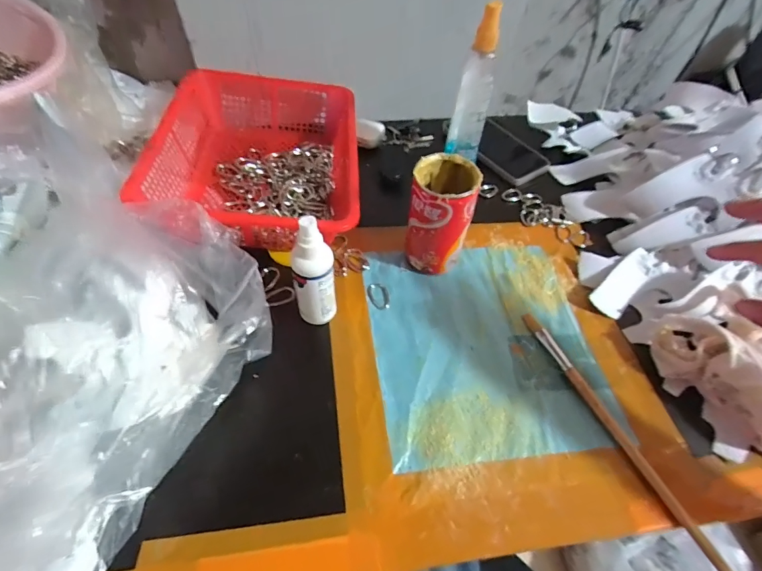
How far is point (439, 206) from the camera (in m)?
0.407
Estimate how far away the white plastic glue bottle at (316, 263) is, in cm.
37.6
